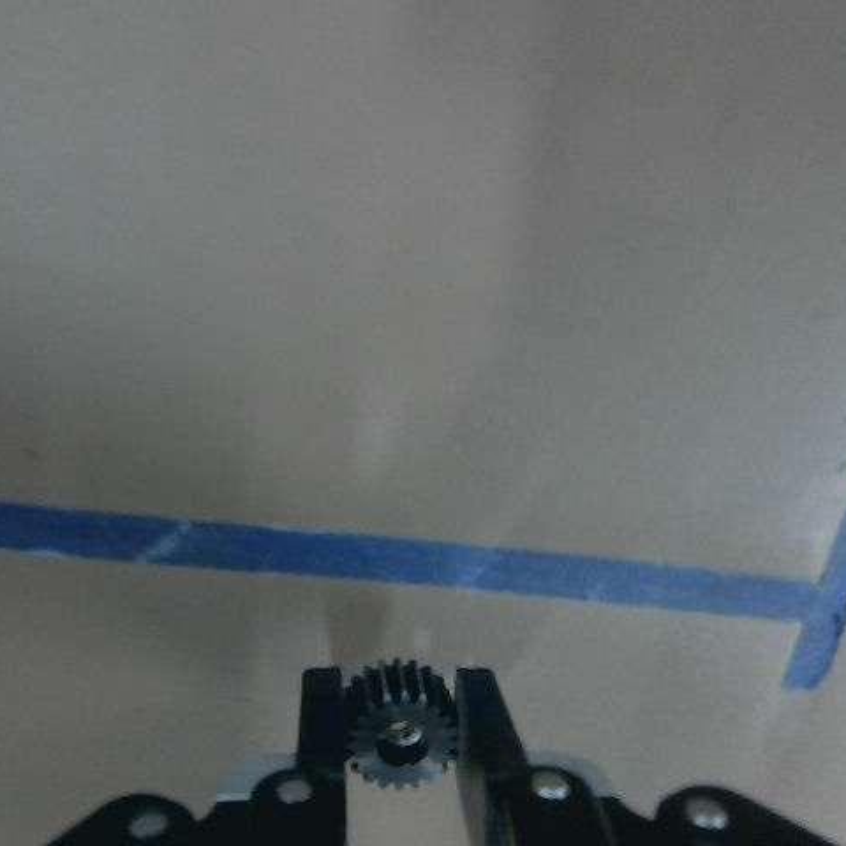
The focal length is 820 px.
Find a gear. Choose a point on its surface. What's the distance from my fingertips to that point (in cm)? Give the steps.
Where the fingertips would meet: pixel (397, 719), depth ≈ 16.0 cm
Gear: pixel (402, 709), depth ≈ 15.0 cm
Ahead = object depth − fingertip depth = 15.0 − 16.0 = -1.0 cm
Right of the fingertips ≈ 0.0 cm
Down from the fingertips ≈ -0.6 cm
Distance = √(ahead² + right² + down²) = √((-1.0)² + 0.0² + (-0.6)²) = 1.2 cm
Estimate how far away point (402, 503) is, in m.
0.156
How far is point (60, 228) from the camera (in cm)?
13.5
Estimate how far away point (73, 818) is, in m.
0.176
